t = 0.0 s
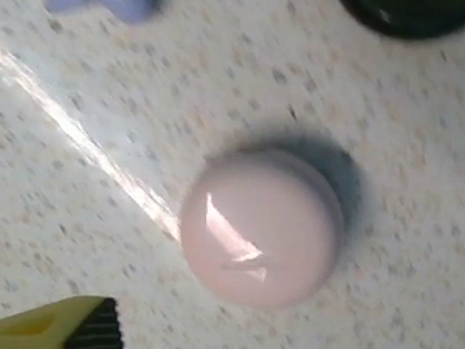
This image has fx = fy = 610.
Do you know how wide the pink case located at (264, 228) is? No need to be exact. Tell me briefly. The pink case located at (264, 228): about 5cm.
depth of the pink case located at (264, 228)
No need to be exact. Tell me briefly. Close to 17cm.
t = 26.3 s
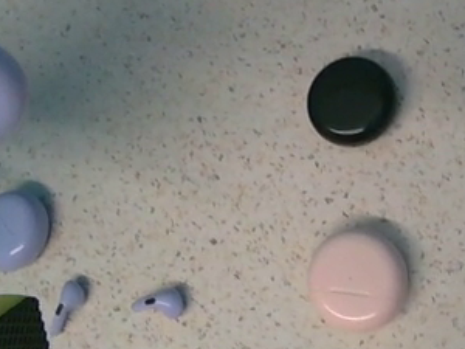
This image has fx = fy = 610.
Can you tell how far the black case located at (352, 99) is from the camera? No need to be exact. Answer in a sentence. The camera is 32cm from the black case located at (352, 99).
